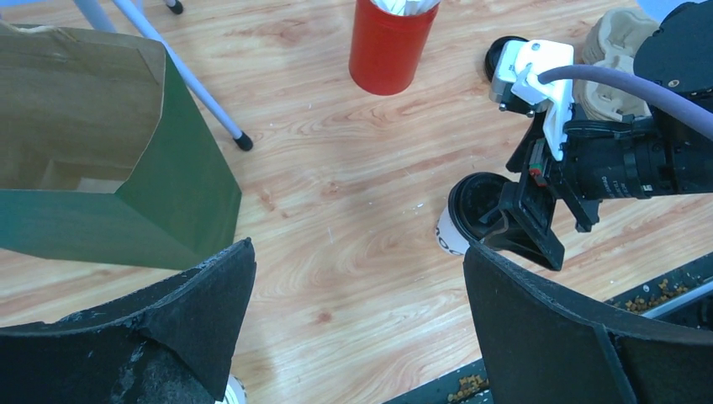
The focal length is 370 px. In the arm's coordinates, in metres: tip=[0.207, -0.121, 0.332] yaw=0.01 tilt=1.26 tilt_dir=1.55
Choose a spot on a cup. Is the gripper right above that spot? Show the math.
Cup: pixel (389, 35)
Where the gripper would land: (336, 312)
Offset right in the image: about 0.051 m
Offset up in the image: about 0.322 m
Image right, in the arm's axes = (cos(yaw), sin(yaw)) = (cos(0.01), sin(0.01)) = (1.000, 0.010)
Image up, in the arm's axes = (-sin(yaw), cos(yaw)) = (-0.010, 1.000)
Move = offset right * image right + offset up * image up = 0.051 * (1.000, 0.010) + 0.322 * (-0.010, 1.000) = (0.048, 0.323) m
Target = tip + move = (0.207, -0.121) + (0.048, 0.323) = (0.255, 0.202) m
Distance to move = sqrt(0.048^2 + 0.323^2) = 0.327 m
Lined up (within 0.02 m)? 0.327 >= 0.02, so no
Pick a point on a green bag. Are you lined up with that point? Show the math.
Green bag: pixel (119, 189)
Where the gripper would land: (336, 312)
Offset right in the image: about -0.132 m
Offset up in the image: about 0.042 m
Image right, in the arm's axes = (cos(yaw), sin(yaw)) = (cos(0.01), sin(0.01)) = (1.000, 0.010)
Image up, in the arm's axes = (-sin(yaw), cos(yaw)) = (-0.010, 1.000)
Move = offset right * image right + offset up * image up = -0.132 * (1.000, 0.010) + 0.042 * (-0.010, 1.000) = (-0.132, 0.041) m
Target = tip + move = (0.207, -0.121) + (-0.132, 0.041) = (0.075, -0.080) m
Distance to move = sqrt((-0.132)^2 + 0.041^2) = 0.138 m
Lined up (within 0.02 m)? 0.138 >= 0.02, so no
